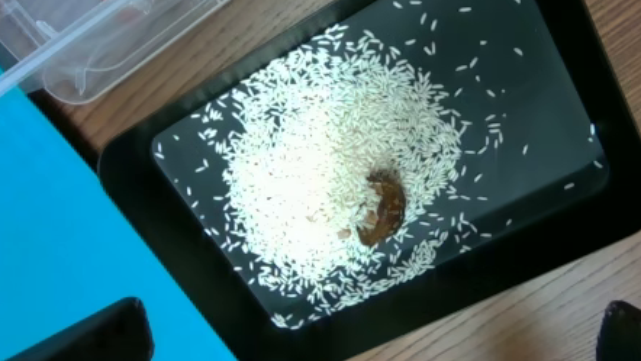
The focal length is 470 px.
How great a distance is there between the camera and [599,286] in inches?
11.93

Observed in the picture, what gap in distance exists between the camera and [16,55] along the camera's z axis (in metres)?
0.290

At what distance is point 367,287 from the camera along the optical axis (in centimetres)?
32.5

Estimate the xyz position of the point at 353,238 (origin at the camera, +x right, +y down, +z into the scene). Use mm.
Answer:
(22, 37, 309)

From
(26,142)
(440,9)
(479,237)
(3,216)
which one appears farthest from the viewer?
(3,216)

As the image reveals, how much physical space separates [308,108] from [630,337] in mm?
224

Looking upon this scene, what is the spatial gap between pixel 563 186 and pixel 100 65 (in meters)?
0.289

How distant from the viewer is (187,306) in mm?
353

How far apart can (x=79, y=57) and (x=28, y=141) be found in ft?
0.249

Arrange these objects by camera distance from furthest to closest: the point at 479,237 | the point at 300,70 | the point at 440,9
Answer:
the point at 479,237 → the point at 300,70 → the point at 440,9

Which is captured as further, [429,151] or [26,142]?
[26,142]

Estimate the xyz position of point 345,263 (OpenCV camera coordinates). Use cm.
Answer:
(1.8, 5.5, 31.9)

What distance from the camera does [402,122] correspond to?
0.908ft

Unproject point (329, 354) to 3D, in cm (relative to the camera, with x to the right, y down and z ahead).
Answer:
(0.7, 11.4, 31.6)

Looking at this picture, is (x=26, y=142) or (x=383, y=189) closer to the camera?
(x=383, y=189)

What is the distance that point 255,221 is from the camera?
318mm

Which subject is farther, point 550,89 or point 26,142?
point 26,142

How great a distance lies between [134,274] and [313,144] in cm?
16.4

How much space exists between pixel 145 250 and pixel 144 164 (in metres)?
0.066

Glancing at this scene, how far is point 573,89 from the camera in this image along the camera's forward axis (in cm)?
25.5

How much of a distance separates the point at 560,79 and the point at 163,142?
244 mm

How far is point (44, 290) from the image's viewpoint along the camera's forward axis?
366 millimetres

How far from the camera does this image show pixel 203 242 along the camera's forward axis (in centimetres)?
32.7
